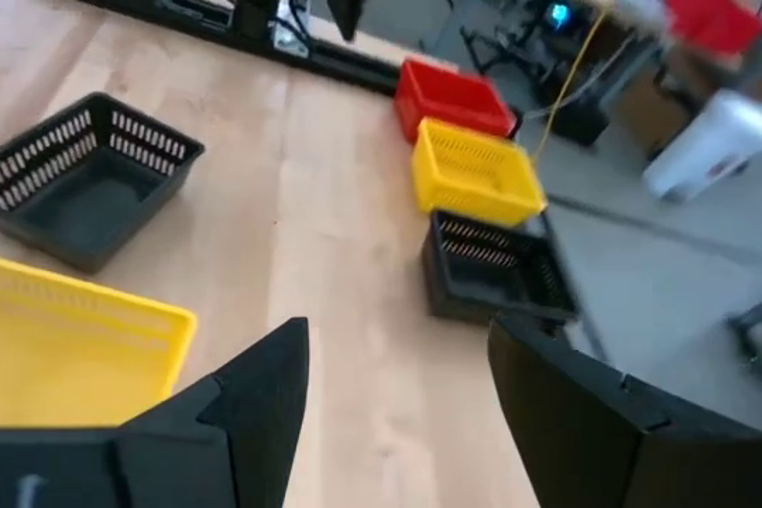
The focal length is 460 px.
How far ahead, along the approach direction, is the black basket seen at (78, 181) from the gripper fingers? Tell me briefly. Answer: Around 302 mm forward.
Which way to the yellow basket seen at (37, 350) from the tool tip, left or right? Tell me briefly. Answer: Left!
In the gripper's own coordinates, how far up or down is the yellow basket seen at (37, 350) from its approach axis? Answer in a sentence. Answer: Move 111 mm down.
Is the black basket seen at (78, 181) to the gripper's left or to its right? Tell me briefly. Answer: Left, that's it.
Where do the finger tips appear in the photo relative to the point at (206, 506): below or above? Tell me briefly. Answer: In the photo, the finger tips are above the point at (206, 506).
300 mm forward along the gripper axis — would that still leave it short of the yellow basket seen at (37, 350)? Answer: No
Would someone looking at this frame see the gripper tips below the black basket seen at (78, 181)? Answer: Yes.
